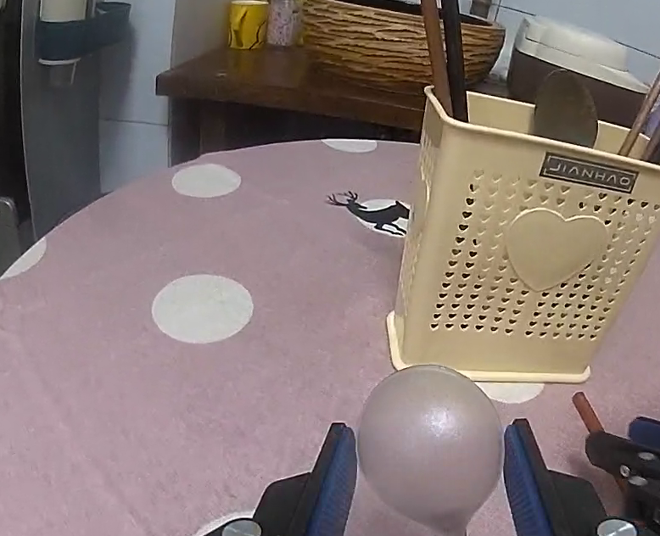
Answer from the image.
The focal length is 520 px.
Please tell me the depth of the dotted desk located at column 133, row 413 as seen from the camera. 10.2 inches
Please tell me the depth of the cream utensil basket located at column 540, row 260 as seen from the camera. 9.9 inches
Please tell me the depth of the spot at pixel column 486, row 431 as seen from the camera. 4.7 inches
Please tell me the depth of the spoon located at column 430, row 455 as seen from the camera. 4.5 inches
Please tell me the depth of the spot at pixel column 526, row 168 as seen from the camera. 8.8 inches
